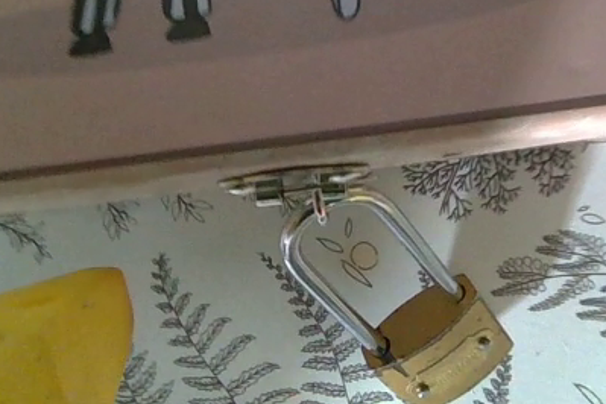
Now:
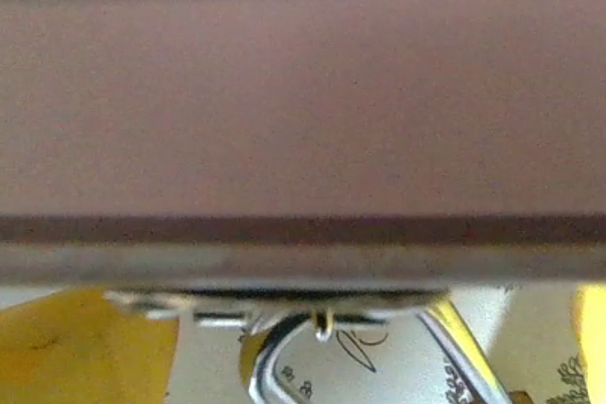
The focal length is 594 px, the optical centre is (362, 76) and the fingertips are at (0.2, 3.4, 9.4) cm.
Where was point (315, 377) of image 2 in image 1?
[330, 278]
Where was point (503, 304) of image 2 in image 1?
[454, 231]
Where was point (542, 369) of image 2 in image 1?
[484, 270]
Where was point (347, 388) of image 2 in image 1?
[354, 300]
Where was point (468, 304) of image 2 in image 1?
[431, 232]
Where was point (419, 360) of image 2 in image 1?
[401, 275]
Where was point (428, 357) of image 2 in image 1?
[407, 272]
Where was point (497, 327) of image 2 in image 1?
[451, 247]
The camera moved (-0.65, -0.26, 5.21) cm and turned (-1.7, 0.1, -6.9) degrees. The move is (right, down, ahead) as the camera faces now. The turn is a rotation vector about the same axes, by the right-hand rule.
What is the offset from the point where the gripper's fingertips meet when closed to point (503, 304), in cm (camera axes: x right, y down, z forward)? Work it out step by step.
In image 1: (454, 231)
Lens distortion: small
With the camera's turn undone = (454, 231) rotated by (1.7, -0.1, 6.9) degrees = (434, 222)
Parallax in y = 222 - 304 = -82 px
Pixels from centre = 222 - 76 = 146 px
Depth = (focal length * move down - pixels from centre * move ahead) / parallax = (594 * (-0.26) - 146 * 5.21) / (-82) = (-154.44 - 760.66) / (-82) = -915.1 / (-82) = 11.2 cm
Right of the camera = (x - centre x) * depth / focal length = (503 - 362) * 11.2 / 594 = 2.7 cm
Down from the camera = (y - centre y) * depth / focal length = (304 - 76) * 11.2 / 594 = 4.3 cm
From the fingertips = (right, down, depth) - fingertips = (2.7, 4.3, 11.2) - (0.2, 3.4, 9.4) = (2.5, 0.9, 1.8) cm
Between the fingers? maybe
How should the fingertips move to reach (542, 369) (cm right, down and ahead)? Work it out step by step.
In image 1: (484, 270)
Lens distortion: small
With the camera's turn undone = (484, 270) rotated by (1.7, -0.1, 6.9) degrees = (459, 264)
Parallax in y = 264 - 369 = -105 px
Pixels from centre = 264 - 76 = 188 px
Depth = (focal length * move down - pixels from centre * move ahead) / parallax = (594 * (-0.26) - 188 * 5.21) / (-105) = (-154.44 - 979.48) / (-105) = -1133.92 / (-105) = 10.8 cm
Right of the camera = (x - centre x) * depth / focal length = (542 - 362) * 10.8 / 594 = 3.3 cm
Down from the camera = (y - centre y) * depth / focal length = (369 - 76) * 10.8 / 594 = 5.3 cm
From the fingertips = (right, down, depth) - fingertips = (3.3, 5.3, 10.8) - (0.2, 3.4, 9.4) = (3.1, 1.9, 1.4) cm
Between the fingers? no
